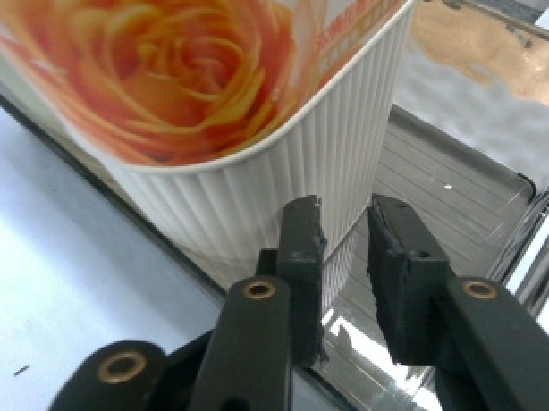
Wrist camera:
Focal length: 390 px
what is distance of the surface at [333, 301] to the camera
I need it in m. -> 0.174
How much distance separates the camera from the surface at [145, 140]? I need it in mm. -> 65
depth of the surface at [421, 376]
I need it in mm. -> 155
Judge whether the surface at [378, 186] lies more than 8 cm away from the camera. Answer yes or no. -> yes
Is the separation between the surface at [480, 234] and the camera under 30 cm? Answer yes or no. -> yes
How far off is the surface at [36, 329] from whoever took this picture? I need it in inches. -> 7.3
